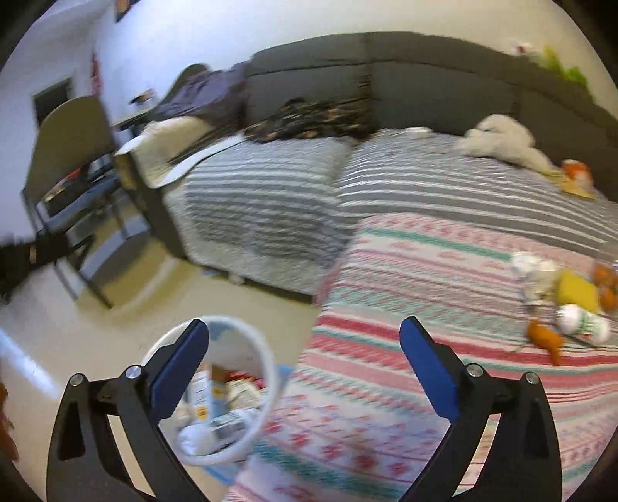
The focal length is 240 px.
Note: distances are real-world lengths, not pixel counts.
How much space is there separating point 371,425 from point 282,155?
1.701ft

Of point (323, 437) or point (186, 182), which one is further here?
point (186, 182)

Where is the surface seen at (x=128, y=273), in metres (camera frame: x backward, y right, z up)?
(-0.897, -0.823, -0.086)

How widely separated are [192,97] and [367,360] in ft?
3.50

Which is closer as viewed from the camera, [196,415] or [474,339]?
[474,339]

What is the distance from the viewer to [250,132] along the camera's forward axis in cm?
73.1

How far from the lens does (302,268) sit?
21.94 inches

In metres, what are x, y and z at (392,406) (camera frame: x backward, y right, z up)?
(-0.163, 0.076, -0.128)

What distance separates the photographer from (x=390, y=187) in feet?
1.26

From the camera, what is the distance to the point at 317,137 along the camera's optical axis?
60.6 cm

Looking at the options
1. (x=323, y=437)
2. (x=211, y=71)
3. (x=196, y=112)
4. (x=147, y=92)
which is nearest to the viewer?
(x=323, y=437)

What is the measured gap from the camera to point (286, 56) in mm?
763

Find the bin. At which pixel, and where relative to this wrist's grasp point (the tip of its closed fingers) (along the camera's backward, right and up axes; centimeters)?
(270,371), offset (-8.1, -3.3, -7.5)

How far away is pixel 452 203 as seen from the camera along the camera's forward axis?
338 millimetres

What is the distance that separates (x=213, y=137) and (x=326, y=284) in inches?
28.39

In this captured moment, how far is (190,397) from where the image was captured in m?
0.27

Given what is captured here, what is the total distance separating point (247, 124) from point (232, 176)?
53.1cm

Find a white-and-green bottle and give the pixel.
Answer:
[583, 323]

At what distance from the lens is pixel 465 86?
526mm
